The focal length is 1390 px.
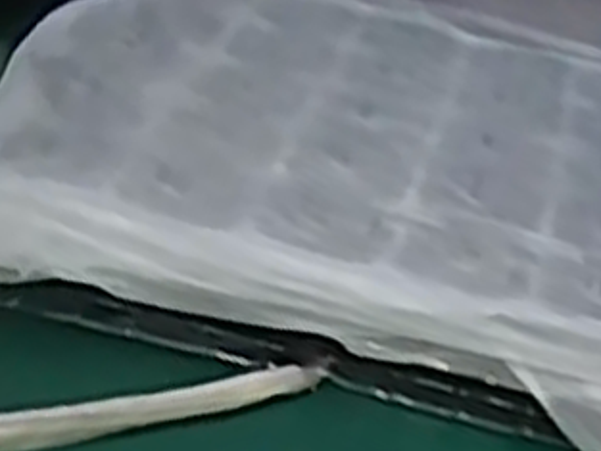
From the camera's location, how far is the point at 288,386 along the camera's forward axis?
0.49 m

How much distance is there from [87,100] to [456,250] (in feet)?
0.54

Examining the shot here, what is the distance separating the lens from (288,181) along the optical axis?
52.1cm

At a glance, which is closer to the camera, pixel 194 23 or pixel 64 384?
pixel 64 384

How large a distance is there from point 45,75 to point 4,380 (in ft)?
0.41

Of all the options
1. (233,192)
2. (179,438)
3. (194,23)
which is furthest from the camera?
(194,23)

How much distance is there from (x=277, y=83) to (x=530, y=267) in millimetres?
154

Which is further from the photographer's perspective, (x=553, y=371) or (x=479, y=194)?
(x=479, y=194)

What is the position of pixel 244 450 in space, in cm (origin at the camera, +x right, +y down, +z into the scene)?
(-1.8, 7.5, 46.2)

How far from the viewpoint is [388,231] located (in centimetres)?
50.1

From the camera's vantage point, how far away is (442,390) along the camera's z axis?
0.49m

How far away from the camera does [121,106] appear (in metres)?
0.56

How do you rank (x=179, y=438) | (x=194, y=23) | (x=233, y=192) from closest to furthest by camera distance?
(x=179, y=438), (x=233, y=192), (x=194, y=23)

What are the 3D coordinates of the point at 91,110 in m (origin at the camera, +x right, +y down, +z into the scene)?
(-0.081, -0.045, 0.548)

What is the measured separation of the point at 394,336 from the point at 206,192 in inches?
3.53

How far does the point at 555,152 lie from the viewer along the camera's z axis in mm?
559

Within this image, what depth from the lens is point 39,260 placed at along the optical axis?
48.4 cm

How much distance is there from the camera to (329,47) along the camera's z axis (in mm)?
622

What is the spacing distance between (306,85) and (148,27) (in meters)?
0.08

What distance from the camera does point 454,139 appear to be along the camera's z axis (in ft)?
1.83

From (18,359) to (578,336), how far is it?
204 millimetres

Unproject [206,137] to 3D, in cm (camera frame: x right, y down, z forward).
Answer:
(-3.6, -3.4, 54.5)
